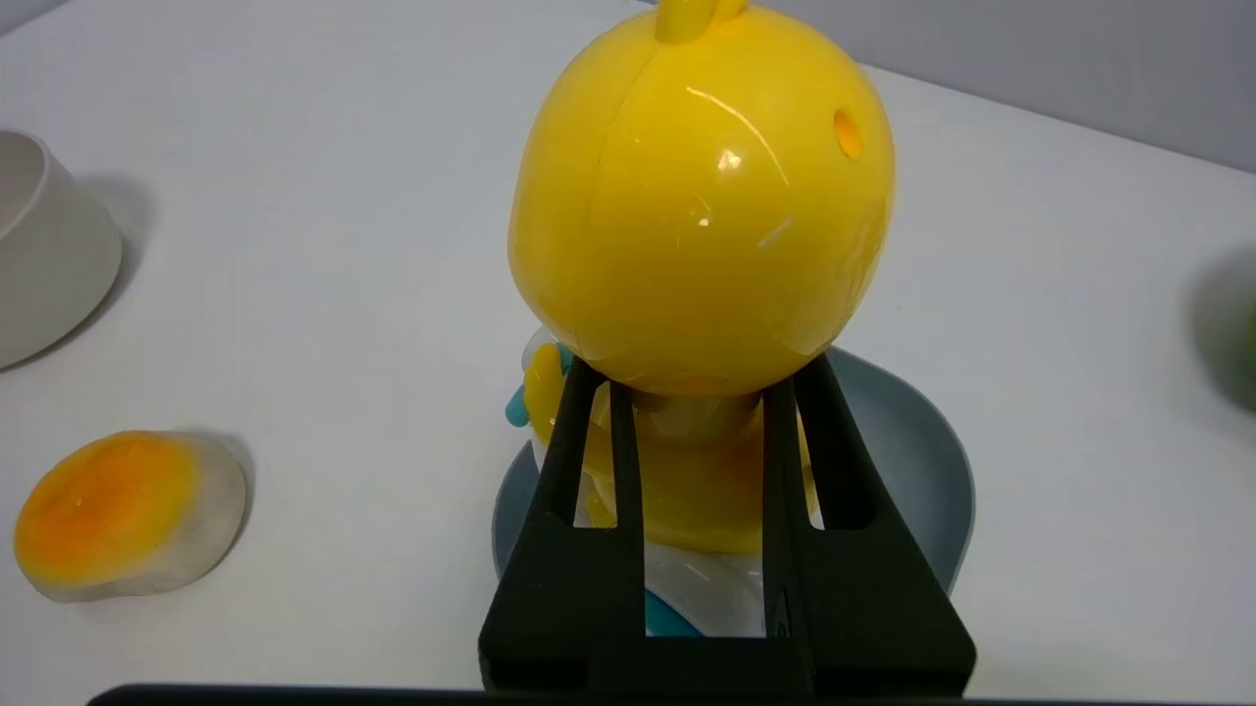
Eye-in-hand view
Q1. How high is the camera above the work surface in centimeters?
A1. Approx. 22.2 cm.

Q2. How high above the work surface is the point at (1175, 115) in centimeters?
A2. Approx. 2.4 cm.

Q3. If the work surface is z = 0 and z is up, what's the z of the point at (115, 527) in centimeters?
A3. Approx. 3.5 cm.

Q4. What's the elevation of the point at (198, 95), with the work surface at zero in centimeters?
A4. Approx. 0.0 cm.

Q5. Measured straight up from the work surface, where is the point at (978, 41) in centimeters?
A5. Approx. 3.4 cm.

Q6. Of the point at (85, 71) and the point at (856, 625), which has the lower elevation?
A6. The point at (85, 71).

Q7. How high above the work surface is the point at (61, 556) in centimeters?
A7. Approx. 3.5 cm.

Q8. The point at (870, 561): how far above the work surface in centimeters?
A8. Approx. 14.5 cm.

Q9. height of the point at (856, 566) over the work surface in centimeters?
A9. Approx. 14.6 cm.

